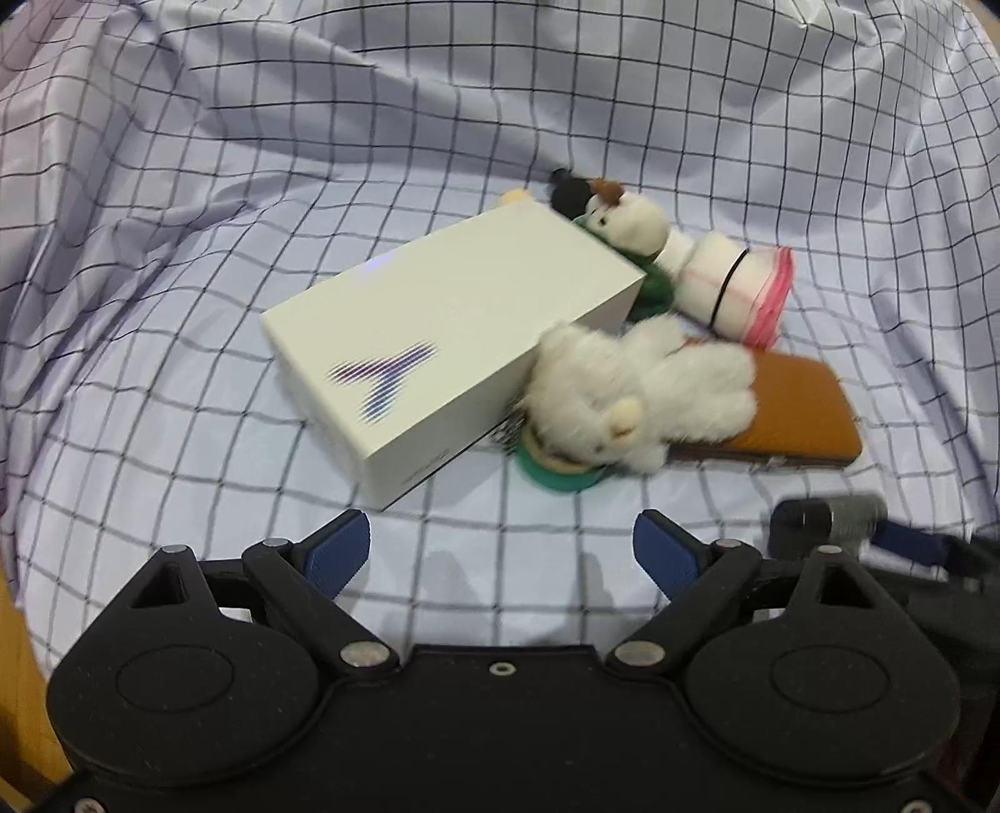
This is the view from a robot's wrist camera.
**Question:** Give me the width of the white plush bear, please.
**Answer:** about 70 millimeters

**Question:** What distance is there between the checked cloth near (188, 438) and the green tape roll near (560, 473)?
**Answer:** about 193 millimeters

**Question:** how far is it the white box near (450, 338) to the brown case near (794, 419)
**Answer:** about 200 millimeters

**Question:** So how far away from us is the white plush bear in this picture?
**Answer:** about 188 millimeters

